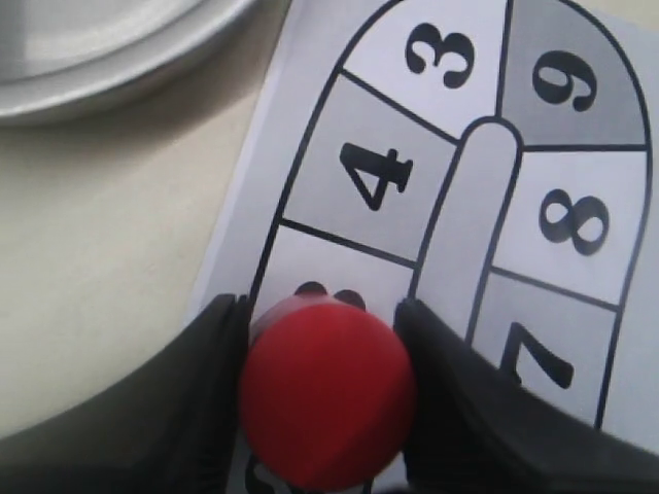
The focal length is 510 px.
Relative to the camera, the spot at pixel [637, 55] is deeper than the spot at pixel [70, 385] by 3 centimeters.
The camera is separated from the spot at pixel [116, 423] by 6 centimeters.
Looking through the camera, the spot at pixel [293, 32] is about 15 centimeters away.
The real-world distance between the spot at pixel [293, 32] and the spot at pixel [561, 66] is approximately 9 centimeters.
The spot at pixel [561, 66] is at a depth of 16 centimeters.
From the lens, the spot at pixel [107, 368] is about 14 centimeters away.
